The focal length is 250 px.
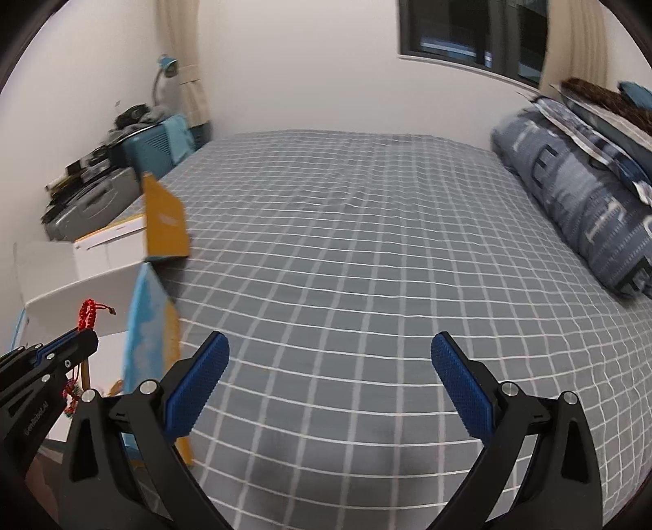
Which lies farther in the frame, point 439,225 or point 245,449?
point 439,225

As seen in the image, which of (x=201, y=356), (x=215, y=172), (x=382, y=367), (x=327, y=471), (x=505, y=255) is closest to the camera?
(x=201, y=356)

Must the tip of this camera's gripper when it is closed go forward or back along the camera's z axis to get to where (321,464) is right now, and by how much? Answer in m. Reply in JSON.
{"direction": "forward", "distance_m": 0.066}

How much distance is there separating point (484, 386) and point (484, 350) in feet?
0.911

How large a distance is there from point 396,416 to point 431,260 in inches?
11.85

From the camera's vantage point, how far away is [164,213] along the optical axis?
335mm

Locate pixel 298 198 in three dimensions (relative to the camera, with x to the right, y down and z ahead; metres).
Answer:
(-0.092, -0.178, 0.652)

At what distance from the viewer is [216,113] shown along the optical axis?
1.038 metres

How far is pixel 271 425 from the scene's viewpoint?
0.227 meters

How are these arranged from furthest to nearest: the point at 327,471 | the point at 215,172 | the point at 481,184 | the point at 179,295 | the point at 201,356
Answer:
the point at 215,172, the point at 481,184, the point at 179,295, the point at 327,471, the point at 201,356

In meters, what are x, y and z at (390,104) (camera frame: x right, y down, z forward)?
(0.250, -0.700, 0.908)

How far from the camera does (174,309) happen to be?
31.5cm

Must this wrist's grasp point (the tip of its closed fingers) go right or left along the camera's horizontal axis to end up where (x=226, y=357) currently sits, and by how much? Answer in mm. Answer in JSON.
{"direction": "left", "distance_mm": 51}

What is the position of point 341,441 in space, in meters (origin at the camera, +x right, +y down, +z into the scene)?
(0.008, 0.182, 0.214)

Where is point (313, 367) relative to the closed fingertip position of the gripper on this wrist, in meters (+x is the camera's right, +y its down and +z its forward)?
(-0.024, 0.085, 0.153)

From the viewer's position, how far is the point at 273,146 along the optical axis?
945mm

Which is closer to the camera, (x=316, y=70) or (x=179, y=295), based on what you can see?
(x=179, y=295)

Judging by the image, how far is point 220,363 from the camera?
9.8 centimetres

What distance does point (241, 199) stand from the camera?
66.5cm

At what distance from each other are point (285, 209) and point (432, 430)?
0.553 meters

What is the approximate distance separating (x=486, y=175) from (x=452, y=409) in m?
0.841

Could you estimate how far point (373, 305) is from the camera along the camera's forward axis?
14.20 inches

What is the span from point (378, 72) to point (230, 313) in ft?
3.506

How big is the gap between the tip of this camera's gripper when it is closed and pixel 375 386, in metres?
0.173

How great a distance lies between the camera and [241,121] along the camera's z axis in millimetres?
1061

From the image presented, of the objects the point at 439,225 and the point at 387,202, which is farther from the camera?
the point at 387,202

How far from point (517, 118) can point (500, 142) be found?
0.149 m
